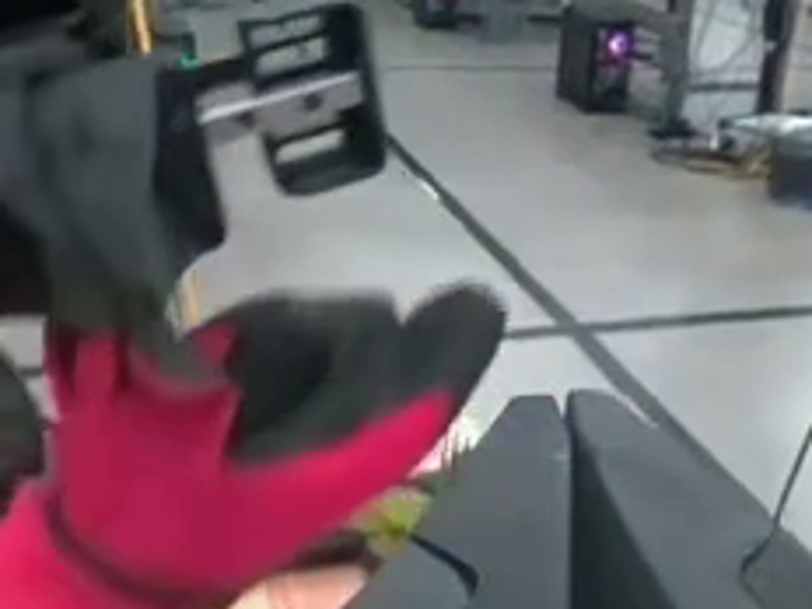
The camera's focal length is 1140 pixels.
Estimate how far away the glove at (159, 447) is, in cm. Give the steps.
Actual size ~ 7.0 cm
Edges: (80, 341), (259, 579)
Size in pixels = sqrt((259 - 80)**2 + (579 - 341)**2) = 298 px
Depth = focal length * actual size / size in pixels = 1140 * 7.0 / 298 = 26.8 cm
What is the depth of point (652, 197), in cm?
459.8
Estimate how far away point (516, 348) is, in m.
3.255
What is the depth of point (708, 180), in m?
4.853
